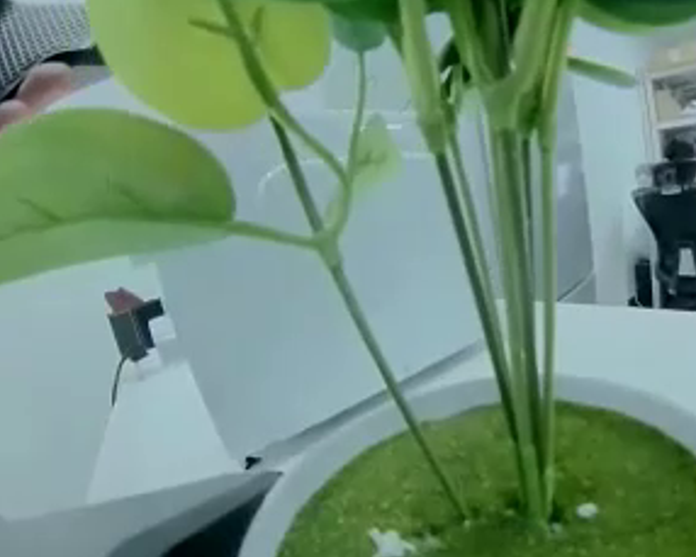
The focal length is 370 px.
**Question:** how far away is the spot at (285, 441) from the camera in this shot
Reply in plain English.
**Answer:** The distance from the camera to the spot at (285, 441) is 30.3cm.

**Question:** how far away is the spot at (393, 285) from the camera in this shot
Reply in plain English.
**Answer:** The distance from the camera to the spot at (393, 285) is 31.7cm.

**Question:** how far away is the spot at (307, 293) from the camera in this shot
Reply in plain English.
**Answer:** The distance from the camera to the spot at (307, 293) is 29.2cm.

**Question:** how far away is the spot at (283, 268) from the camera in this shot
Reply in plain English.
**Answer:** The distance from the camera to the spot at (283, 268) is 28.4cm.

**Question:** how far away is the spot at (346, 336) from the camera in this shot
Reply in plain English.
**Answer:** The distance from the camera to the spot at (346, 336) is 30.5cm.

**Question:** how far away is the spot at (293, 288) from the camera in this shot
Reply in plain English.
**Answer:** The distance from the camera to the spot at (293, 288) is 28.8cm.

